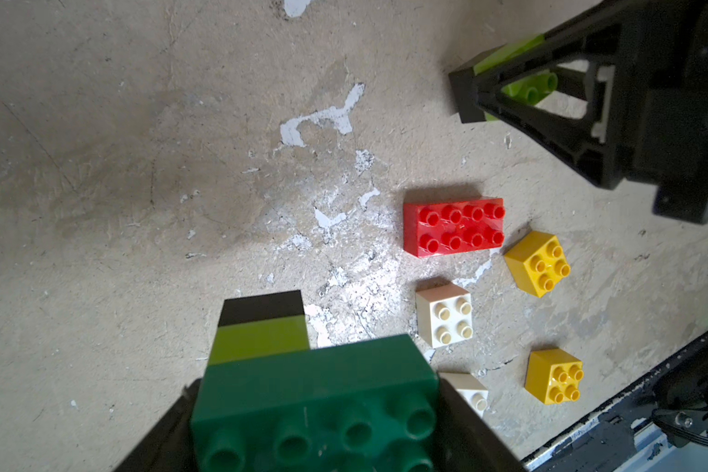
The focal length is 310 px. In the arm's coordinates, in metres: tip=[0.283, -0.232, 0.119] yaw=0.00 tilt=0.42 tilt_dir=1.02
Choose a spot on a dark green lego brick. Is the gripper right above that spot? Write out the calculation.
Dark green lego brick: at (312, 381)
Spot straight below the gripper: (324, 397)
Offset right in the picture: about -0.006 m
Offset up in the picture: about 0.012 m
Picture right, in the arm's axes = (cos(yaw), sin(yaw)) = (cos(0.00), sin(0.00)) = (1.000, 0.000)
Picture up, in the arm's axes = (-sin(yaw), cos(yaw)) = (0.000, 1.000)
Move = offset right * picture right + offset up * picture up = -0.006 * (1.000, 0.000) + 0.012 * (0.000, 1.000) = (-0.006, 0.012) m
Goal = tip + move = (0.283, -0.232) + (-0.006, 0.012) = (0.277, -0.220) m
Distance to move = sqrt((-0.006)^2 + 0.012^2) = 0.013 m
Lined up (within 0.02 m)? 0.013 < 0.02, so yes
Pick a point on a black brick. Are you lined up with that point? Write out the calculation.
Black brick: at (261, 309)
Spot straight below the gripper: (324, 397)
Offset right in the picture: about -0.017 m
Offset up in the picture: about 0.016 m
Picture right, in the arm's axes = (cos(yaw), sin(yaw)) = (cos(0.00), sin(0.00)) = (1.000, 0.000)
Picture up, in the arm's axes = (-sin(yaw), cos(yaw)) = (0.000, 1.000)
Move = offset right * picture right + offset up * picture up = -0.017 * (1.000, 0.000) + 0.016 * (0.000, 1.000) = (-0.017, 0.016) m
Goal = tip + move = (0.283, -0.232) + (-0.017, 0.016) = (0.266, -0.216) m
Distance to move = sqrt((-0.017)^2 + 0.016^2) = 0.023 m
Lined up (within 0.02 m)? 0.023 >= 0.02, so no
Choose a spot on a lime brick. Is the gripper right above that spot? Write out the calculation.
Lime brick: at (259, 345)
Spot straight below the gripper: (324, 397)
Offset right in the picture: about -0.019 m
Offset up in the picture: about 0.013 m
Picture right, in the arm's axes = (cos(yaw), sin(yaw)) = (cos(0.00), sin(0.00)) = (1.000, 0.000)
Picture up, in the arm's axes = (-sin(yaw), cos(yaw)) = (0.000, 1.000)
Move = offset right * picture right + offset up * picture up = -0.019 * (1.000, 0.000) + 0.013 * (0.000, 1.000) = (-0.019, 0.013) m
Goal = tip + move = (0.283, -0.232) + (-0.019, 0.013) = (0.264, -0.219) m
Distance to move = sqrt((-0.019)^2 + 0.013^2) = 0.023 m
Lined up (within 0.02 m)? 0.023 >= 0.02, so no
